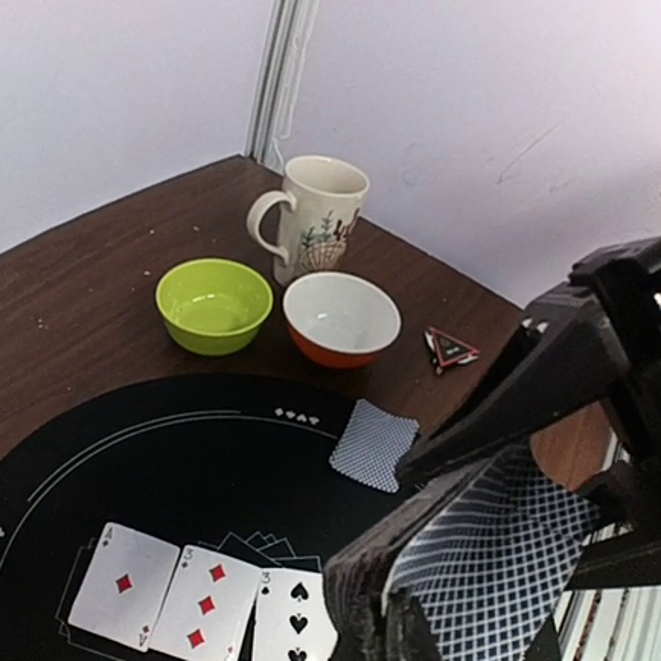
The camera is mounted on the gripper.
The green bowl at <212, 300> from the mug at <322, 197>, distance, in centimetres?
15.5 centimetres.
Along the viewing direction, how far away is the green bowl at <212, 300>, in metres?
0.512 metres.
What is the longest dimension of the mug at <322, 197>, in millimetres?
152 millimetres.
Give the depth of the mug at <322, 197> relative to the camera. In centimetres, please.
49.1 centimetres.
